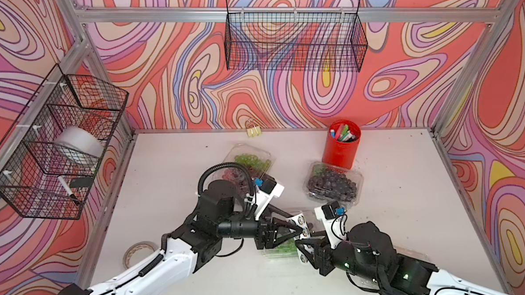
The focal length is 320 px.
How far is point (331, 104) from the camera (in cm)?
118.5
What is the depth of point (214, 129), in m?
1.26
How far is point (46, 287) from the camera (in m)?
0.81
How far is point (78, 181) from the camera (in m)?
0.76
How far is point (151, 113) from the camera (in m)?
1.20
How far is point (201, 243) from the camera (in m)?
0.61
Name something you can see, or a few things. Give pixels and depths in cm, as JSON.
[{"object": "white tape roll", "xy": [79, 139], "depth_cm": 75.0}, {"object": "red pen cup", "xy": [342, 137], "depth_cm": 106.9}]
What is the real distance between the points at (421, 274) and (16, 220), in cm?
85.2
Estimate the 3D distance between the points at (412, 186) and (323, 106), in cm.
41.3
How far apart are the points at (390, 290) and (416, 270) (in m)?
0.06
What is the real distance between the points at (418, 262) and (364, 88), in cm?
70.6
